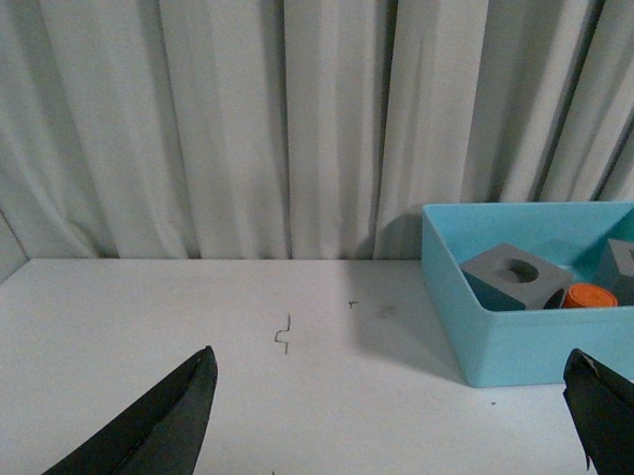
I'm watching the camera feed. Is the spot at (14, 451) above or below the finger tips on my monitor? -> Below
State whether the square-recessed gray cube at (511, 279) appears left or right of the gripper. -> Right
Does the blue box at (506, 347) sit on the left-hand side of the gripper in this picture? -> No
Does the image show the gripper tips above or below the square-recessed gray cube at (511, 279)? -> Below
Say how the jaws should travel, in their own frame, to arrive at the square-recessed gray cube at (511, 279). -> Right by 6.9 in, down by 7.0 in, forward by 12.5 in
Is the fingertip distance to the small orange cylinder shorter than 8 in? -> No
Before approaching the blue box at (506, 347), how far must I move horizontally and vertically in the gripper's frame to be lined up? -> Right by 5.7 in, down by 7.8 in
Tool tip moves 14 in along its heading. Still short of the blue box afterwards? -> No
